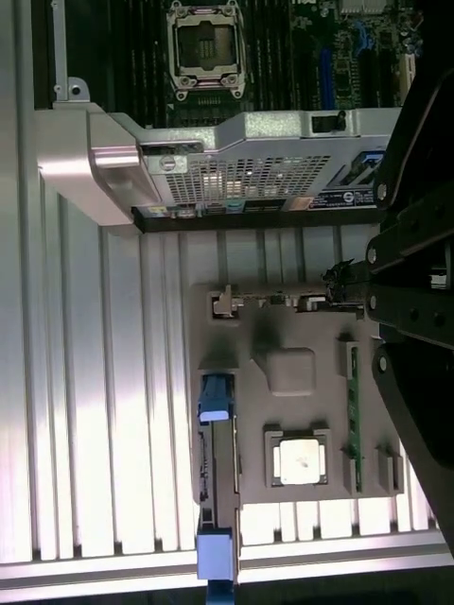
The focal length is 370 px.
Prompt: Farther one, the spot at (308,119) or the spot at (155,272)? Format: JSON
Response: {"result": "spot at (155,272)"}

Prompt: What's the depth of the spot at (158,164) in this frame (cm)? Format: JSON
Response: {"result_cm": 22.8}

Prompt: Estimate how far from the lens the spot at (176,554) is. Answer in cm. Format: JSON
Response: {"result_cm": 36.9}

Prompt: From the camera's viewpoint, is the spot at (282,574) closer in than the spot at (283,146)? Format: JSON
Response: {"result": false}

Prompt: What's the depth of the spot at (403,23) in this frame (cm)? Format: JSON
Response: {"result_cm": 37.4}

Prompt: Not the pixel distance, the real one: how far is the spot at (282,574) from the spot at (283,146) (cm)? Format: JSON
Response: {"result_cm": 39.6}

